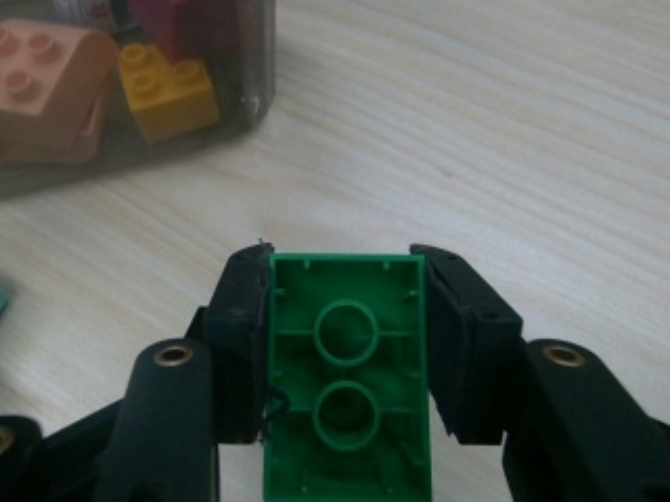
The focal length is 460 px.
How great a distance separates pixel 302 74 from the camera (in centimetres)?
20.3

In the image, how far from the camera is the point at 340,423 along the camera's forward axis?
3.23 inches

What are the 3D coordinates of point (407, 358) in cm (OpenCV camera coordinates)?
(1.3, 2.0, 8.5)

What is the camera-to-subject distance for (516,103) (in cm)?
20.1

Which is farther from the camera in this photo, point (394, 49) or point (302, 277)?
point (394, 49)

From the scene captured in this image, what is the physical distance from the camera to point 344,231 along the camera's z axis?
6.85 inches

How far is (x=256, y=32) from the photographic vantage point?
147 millimetres

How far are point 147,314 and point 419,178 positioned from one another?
4.56 inches

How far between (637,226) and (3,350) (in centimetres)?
23.6

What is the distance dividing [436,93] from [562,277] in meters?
0.092

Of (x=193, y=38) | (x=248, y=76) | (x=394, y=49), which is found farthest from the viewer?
(x=394, y=49)

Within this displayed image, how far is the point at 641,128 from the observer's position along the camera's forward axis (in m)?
0.198

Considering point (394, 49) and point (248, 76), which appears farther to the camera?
point (394, 49)

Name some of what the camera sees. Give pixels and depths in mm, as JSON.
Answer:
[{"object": "green brick", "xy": [346, 371], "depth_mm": 85}]

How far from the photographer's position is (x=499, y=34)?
0.708 ft

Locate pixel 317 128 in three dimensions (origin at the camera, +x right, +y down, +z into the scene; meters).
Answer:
(-0.008, -0.052, 0.192)

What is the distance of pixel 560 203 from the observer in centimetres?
18.2
